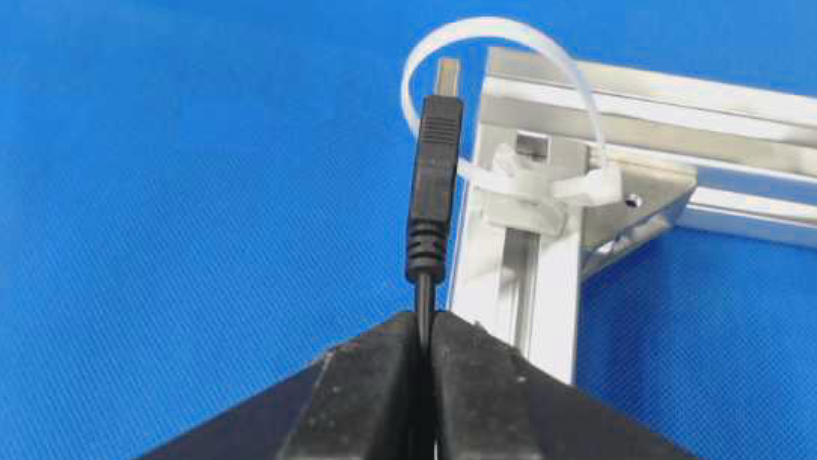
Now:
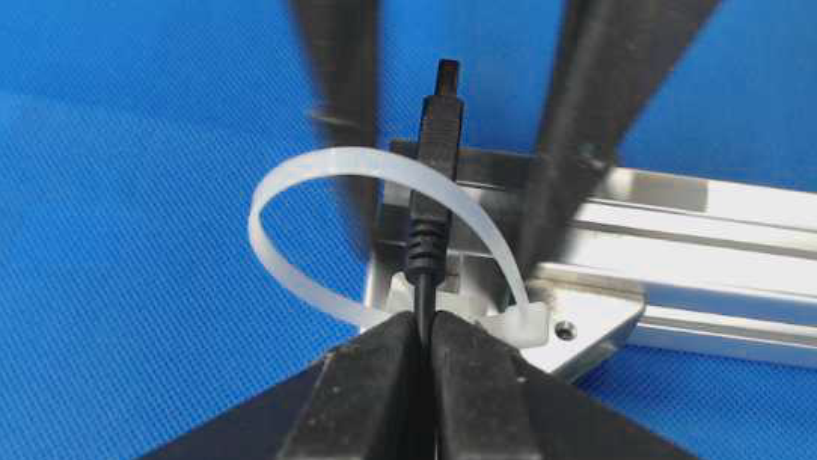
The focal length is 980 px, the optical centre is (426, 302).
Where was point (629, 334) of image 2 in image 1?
[680, 213]
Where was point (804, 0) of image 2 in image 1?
out of view
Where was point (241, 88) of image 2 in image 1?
[353, 13]
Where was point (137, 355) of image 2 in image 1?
[272, 220]
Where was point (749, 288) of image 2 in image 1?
[783, 172]
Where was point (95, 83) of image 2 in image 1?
[230, 5]
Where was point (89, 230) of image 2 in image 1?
[230, 122]
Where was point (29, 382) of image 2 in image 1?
[185, 238]
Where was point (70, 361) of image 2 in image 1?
[217, 223]
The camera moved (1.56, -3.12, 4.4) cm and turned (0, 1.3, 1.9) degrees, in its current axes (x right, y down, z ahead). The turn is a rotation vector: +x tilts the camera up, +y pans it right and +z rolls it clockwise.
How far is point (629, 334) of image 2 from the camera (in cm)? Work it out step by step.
In image 1: (680, 213)
Lens distortion: small
With the camera's turn undone = (680, 213) rotated by (0, -1.3, -1.9) degrees = (653, 206)
Shift in y = 206 - 334 = -128 px
Pixels from centre = 206 - 302 = -96 px
Depth = (focal length * move down - pixels from centre * move ahead) / shift = (980 * (-3.12) - (-96) * 4.4) / (-128) = (-3057.6 - (-422.4)) / (-128) = -2635.2 / (-128) = 20.6 cm
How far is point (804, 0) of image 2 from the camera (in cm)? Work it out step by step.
In image 1: out of view, so can't triangulate
Depth ≈ 27.0 cm
